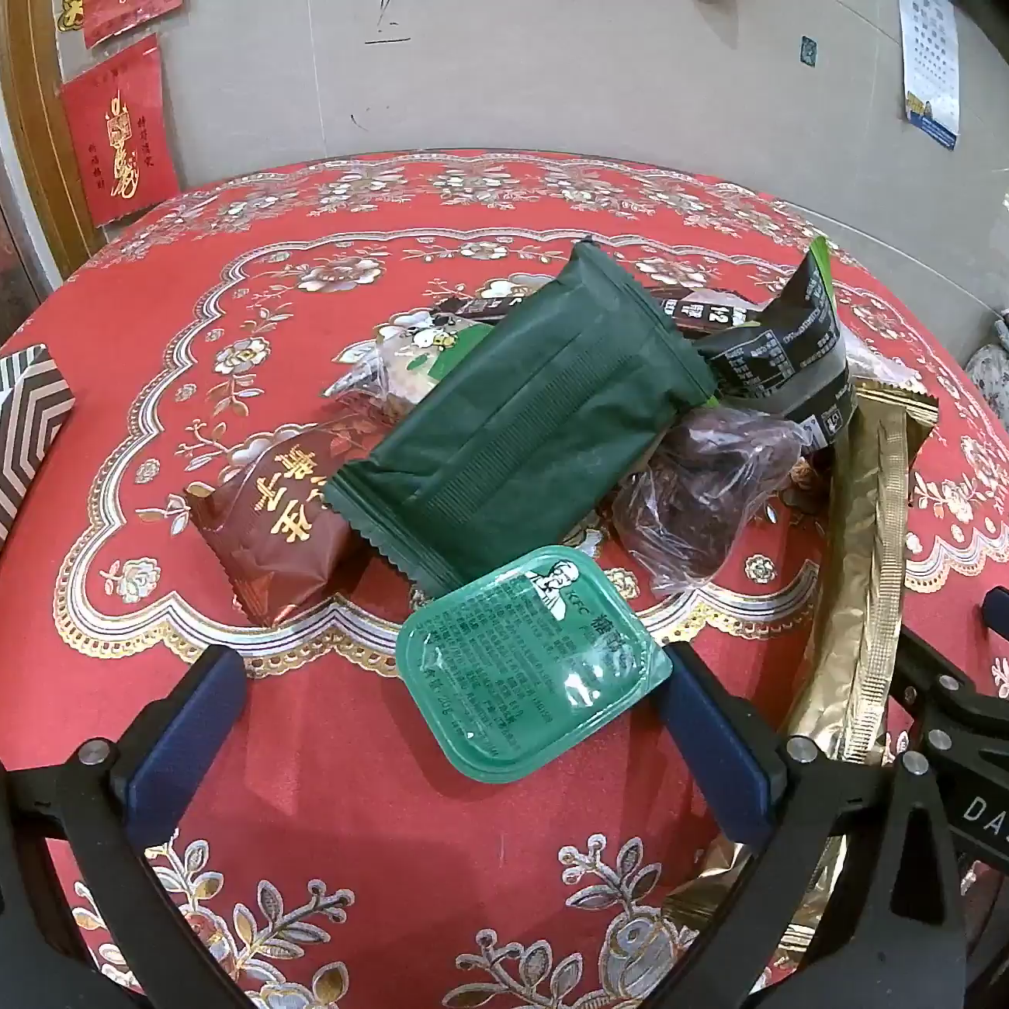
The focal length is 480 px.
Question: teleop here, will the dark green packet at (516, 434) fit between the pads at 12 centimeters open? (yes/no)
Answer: yes

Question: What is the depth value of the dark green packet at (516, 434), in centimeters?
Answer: 10.7 centimeters

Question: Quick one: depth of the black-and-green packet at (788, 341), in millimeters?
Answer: 98 millimeters

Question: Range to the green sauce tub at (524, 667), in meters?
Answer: 0.096 meters

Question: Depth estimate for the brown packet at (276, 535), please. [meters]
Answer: 0.111 meters

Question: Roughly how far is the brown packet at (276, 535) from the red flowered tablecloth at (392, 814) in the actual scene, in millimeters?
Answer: 72 millimeters

